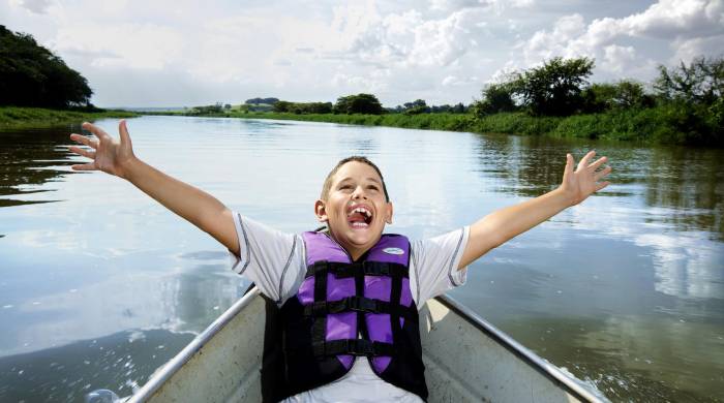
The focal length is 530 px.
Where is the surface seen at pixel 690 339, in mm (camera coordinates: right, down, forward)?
(2393, 1006, 3898)

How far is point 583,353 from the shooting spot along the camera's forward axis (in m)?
3.65

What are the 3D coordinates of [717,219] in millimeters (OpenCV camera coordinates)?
(5458, 278, 8219)

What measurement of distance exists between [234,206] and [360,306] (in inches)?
268

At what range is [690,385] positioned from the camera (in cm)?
324

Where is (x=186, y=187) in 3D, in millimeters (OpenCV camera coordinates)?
(-689, -55, 2104)

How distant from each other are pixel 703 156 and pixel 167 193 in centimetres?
2237

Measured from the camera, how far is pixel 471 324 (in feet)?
8.67

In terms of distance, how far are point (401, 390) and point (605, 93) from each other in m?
41.6

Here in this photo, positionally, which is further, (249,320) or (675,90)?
(675,90)

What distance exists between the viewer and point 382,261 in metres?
2.24

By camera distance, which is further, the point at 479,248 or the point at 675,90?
the point at 675,90

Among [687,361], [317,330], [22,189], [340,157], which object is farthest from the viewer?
[340,157]

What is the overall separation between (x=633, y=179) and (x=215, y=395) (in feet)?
42.2

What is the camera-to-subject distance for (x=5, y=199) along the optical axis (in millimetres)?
8047

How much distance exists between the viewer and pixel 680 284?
5.12 meters

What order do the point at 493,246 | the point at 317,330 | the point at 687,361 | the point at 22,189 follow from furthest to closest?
the point at 22,189, the point at 687,361, the point at 493,246, the point at 317,330

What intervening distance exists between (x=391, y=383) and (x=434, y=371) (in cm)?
80

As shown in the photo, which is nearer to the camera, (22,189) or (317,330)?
(317,330)

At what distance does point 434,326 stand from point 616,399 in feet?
4.06

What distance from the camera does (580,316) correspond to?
4301 mm

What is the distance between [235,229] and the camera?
2.12 metres

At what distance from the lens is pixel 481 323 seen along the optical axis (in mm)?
2580
